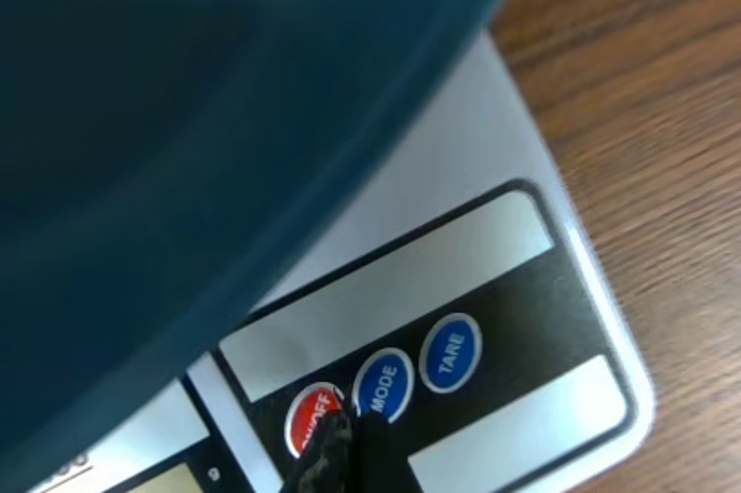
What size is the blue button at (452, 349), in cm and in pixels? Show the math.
Real size: about 1.6 cm
Edges: (432, 390), (469, 317)
Size in the image = sqrt((469 - 432)^2 + (390 - 317)^2) = 82 px
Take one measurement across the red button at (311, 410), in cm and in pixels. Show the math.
Real size: about 1.3 cm
Edges: (286, 439), (333, 386)
Size in the image = sqrt((333 - 286)^2 + (439 - 386)^2) = 71 px
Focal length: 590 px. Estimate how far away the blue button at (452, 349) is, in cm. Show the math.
Distance = focal length * real size / size in the image = 590 * 1.6 / 82 = 11.5 cm
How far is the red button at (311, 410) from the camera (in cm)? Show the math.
Distance = focal length * real size / size in the image = 590 * 1.3 / 71 = 10.8 cm
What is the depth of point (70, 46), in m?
0.104
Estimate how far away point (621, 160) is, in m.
0.136
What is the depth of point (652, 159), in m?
0.136
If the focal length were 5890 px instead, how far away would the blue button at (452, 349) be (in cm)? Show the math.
Distance = focal length * real size / size in the image = 5890 * 1.6 / 82 = 114.9 cm
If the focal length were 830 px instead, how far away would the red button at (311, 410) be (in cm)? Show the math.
Distance = focal length * real size / size in the image = 830 * 1.3 / 71 = 15.2 cm
